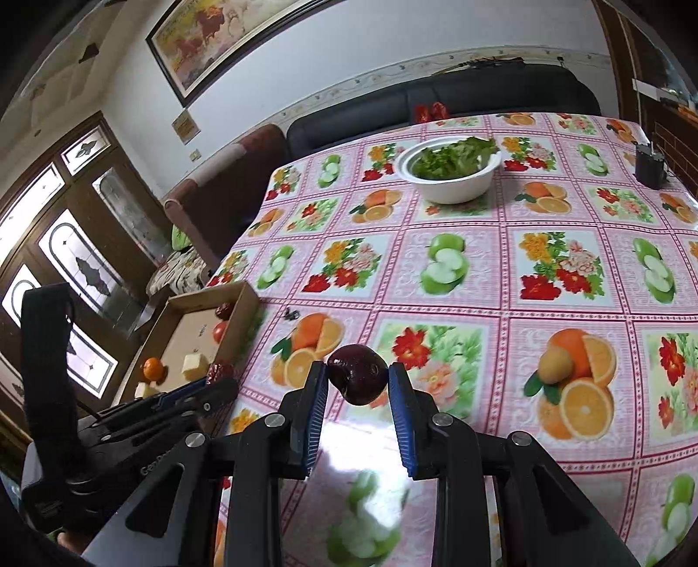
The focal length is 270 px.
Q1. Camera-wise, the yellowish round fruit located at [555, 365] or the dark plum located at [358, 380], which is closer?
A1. The dark plum.

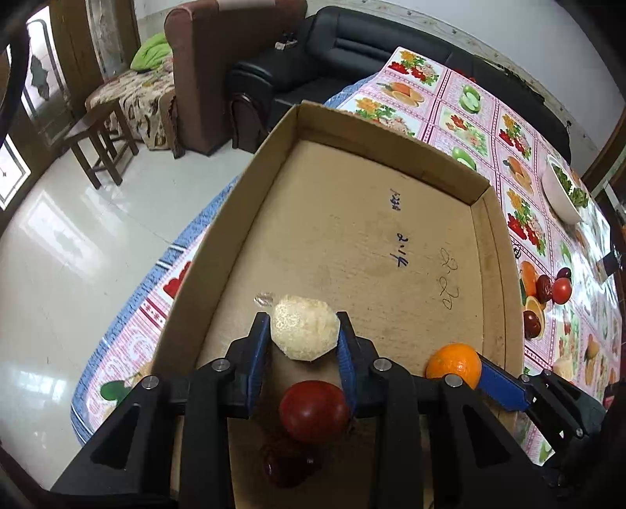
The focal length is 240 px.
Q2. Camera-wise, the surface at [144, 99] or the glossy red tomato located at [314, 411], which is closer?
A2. The glossy red tomato located at [314, 411].

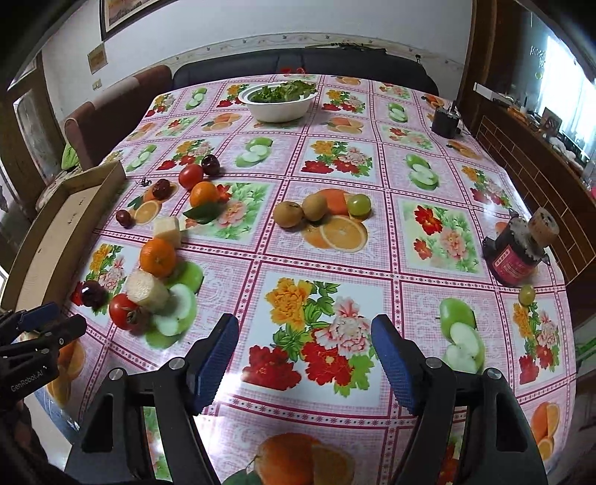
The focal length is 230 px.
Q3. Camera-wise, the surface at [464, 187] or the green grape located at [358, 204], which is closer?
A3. The green grape located at [358, 204].

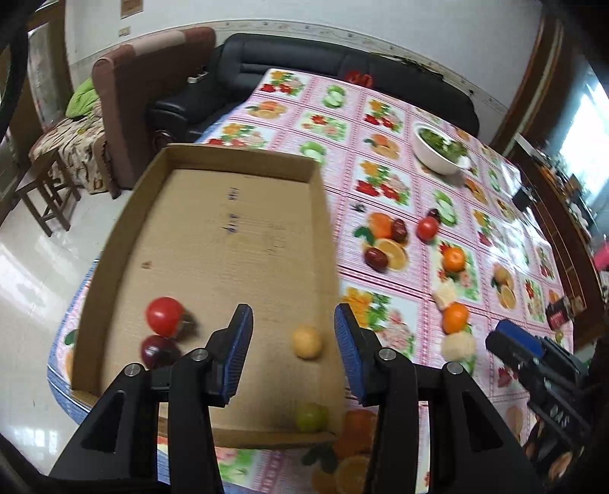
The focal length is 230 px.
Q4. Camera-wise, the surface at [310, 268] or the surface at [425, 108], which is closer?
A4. The surface at [310, 268].

